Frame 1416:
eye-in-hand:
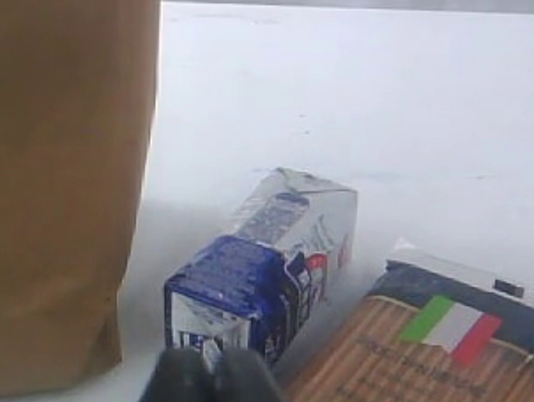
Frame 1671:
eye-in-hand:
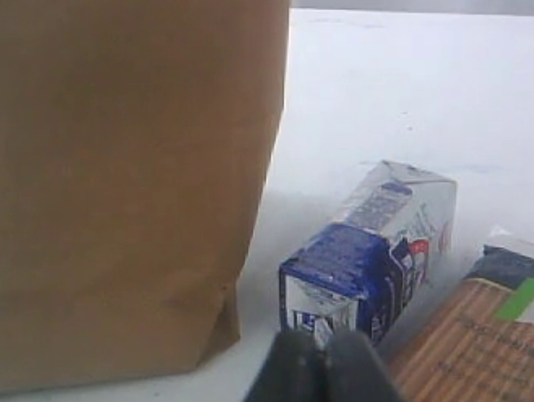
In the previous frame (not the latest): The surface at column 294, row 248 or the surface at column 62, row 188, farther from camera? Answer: The surface at column 294, row 248.
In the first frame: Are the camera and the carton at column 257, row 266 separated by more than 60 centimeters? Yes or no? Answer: No.
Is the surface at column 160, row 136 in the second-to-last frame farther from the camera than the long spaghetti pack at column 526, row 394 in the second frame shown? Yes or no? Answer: Yes.
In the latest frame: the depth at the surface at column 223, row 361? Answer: About 37.0 centimeters.
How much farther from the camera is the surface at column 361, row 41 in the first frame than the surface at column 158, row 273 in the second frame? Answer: 31.6 centimeters.
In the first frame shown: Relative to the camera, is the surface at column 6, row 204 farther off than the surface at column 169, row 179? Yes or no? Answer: No.
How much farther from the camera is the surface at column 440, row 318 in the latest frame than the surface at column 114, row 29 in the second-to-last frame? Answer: 6.9 centimeters.
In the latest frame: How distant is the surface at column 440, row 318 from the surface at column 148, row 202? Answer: About 13.7 centimeters.
